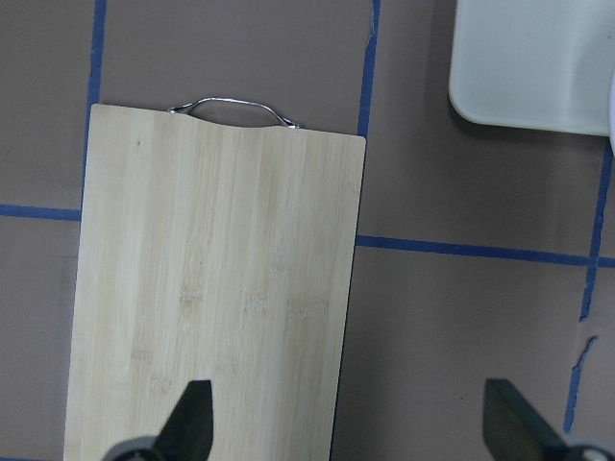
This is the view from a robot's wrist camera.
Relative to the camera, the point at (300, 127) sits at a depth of 40.2cm.
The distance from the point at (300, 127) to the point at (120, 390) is 28.8cm.
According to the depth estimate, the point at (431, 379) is 43.0cm from the camera.
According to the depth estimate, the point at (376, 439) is 43.2cm from the camera.
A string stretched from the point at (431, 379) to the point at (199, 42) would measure 38.0cm.
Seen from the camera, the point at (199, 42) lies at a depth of 39.1cm.
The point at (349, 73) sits 40.2cm from the camera.
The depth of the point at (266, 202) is 39.6cm.
